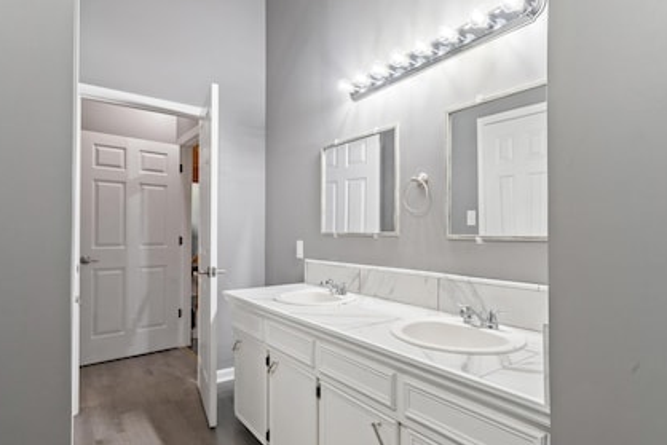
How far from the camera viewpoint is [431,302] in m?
1.89

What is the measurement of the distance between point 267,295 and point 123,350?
7.58 feet

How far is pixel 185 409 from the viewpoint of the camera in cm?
289

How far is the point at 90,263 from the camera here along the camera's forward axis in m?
3.87

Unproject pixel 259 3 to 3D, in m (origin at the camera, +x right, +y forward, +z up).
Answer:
(-0.58, 3.58, 1.80)

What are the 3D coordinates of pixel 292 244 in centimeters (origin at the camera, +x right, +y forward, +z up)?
(-28, 316, -17)

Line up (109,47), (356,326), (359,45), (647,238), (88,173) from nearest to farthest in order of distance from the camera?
(647,238) → (356,326) → (359,45) → (109,47) → (88,173)

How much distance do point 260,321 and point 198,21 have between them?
242cm

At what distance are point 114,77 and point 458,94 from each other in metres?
2.36

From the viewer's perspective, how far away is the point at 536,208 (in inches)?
57.6

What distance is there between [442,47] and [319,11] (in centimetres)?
133

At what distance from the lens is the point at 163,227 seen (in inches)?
169

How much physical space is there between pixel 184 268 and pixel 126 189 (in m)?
0.91

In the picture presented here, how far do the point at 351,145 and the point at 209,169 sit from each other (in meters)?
0.90

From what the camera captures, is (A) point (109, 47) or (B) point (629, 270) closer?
(B) point (629, 270)

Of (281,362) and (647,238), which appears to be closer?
(647,238)

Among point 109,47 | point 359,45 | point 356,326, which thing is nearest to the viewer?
point 356,326

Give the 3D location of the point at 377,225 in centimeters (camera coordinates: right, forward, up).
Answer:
(25, 228, -2)

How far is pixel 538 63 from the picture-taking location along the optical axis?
1471 millimetres

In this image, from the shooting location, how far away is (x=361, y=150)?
7.91 ft

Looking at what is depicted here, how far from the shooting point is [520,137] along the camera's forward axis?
1.54m

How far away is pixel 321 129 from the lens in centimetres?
283

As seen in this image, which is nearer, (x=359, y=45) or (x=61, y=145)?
(x=61, y=145)
